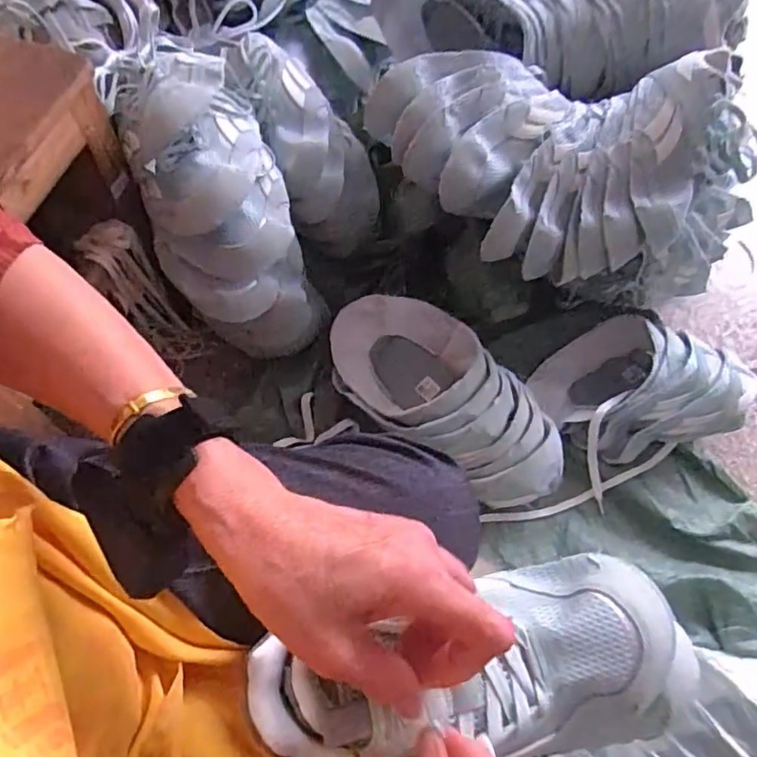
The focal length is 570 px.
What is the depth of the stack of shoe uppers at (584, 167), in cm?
65.3
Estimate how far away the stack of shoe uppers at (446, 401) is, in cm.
73.7
